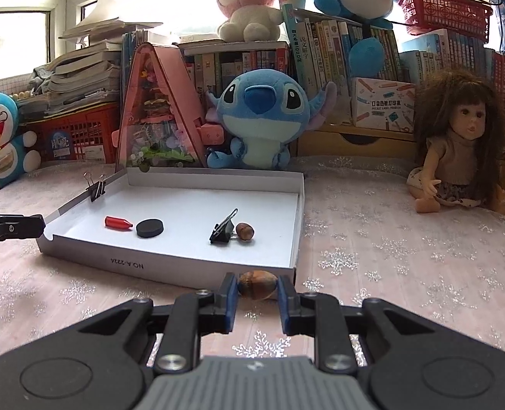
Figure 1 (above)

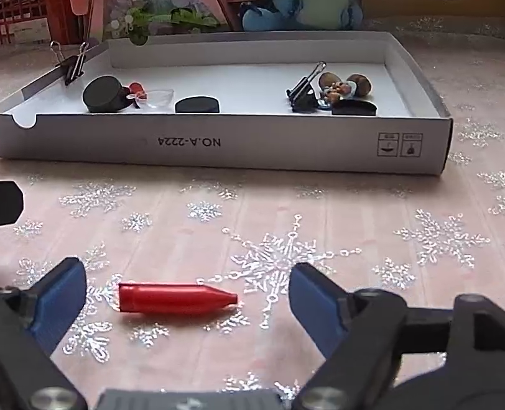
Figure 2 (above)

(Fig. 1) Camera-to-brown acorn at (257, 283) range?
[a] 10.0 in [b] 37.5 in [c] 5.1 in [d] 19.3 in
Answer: [c]
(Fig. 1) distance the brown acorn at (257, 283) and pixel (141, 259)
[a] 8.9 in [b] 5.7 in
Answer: [b]
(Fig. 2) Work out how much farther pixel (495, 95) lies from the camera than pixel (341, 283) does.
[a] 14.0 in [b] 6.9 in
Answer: [b]
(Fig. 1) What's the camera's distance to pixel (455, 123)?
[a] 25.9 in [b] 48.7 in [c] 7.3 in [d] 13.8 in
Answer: [d]
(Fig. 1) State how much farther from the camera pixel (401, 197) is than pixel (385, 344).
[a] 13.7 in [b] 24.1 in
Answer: [a]
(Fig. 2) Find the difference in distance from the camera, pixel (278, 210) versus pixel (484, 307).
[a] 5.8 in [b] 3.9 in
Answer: [a]
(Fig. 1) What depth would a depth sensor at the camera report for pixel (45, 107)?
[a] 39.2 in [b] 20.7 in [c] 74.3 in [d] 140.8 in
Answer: [b]
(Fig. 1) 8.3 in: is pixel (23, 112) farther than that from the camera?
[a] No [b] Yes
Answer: [b]
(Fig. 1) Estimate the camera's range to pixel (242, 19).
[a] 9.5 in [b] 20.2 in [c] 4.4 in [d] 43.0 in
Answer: [b]
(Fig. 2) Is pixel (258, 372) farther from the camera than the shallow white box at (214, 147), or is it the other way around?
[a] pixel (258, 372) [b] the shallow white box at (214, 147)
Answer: [b]
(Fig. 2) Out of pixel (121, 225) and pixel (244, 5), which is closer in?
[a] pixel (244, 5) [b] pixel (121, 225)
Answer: [b]
